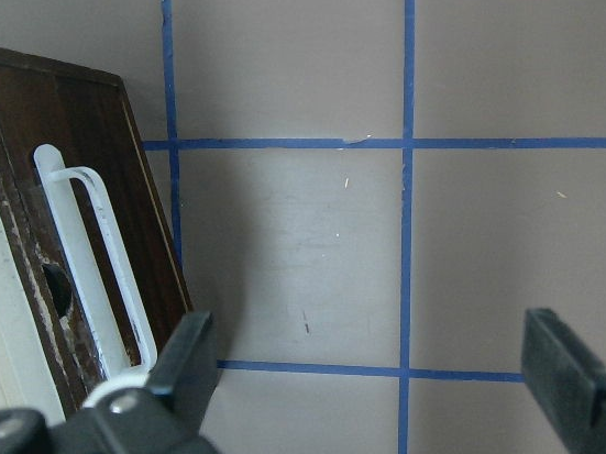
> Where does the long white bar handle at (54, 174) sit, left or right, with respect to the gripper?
left
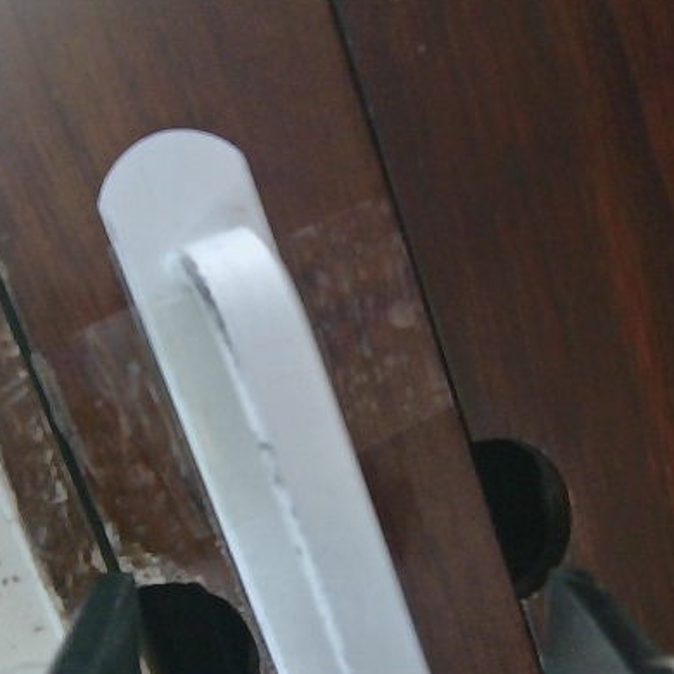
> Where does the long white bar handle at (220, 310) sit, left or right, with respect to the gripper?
left
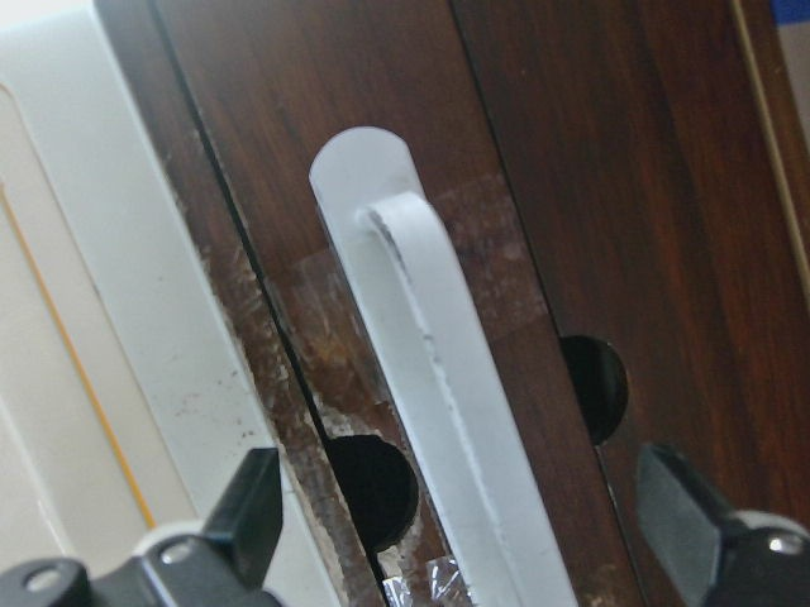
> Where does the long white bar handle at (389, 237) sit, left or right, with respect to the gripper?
left
